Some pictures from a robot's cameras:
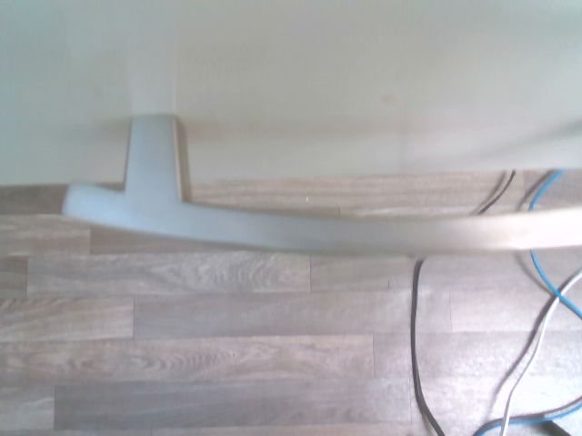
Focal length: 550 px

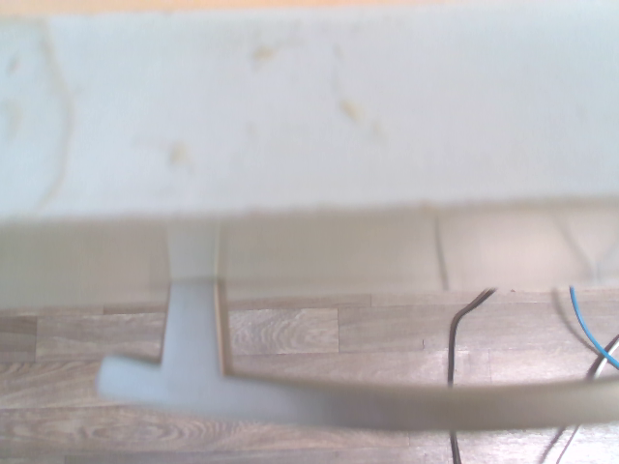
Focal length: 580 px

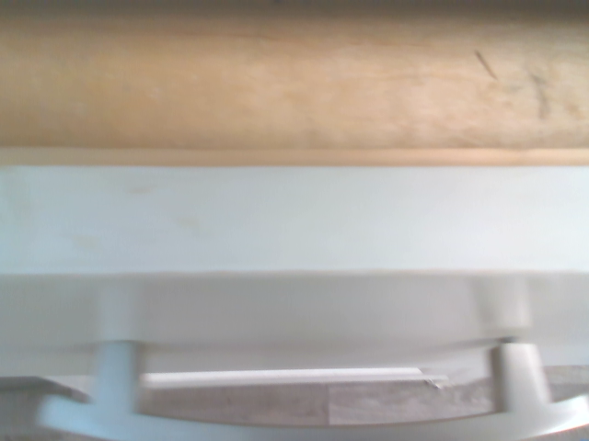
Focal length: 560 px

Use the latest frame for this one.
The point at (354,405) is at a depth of 883 mm.
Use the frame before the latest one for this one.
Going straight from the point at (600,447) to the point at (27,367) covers 826 mm.
